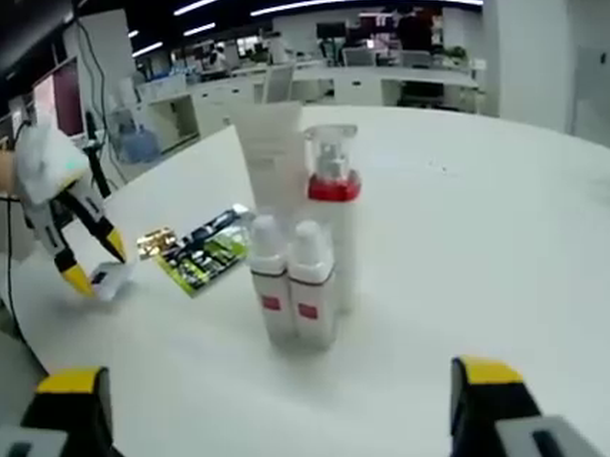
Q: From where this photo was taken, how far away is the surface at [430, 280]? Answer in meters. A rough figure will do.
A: Roughly 0.30m.
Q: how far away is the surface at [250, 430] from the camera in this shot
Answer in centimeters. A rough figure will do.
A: About 18cm from the camera.
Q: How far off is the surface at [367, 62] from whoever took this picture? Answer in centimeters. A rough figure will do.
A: Depth: 347cm.
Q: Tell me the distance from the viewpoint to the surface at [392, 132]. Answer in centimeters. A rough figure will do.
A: I'd say 74cm.
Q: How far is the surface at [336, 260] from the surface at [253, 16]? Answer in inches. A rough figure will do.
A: It comes to 228in.
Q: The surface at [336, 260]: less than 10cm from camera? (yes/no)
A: no
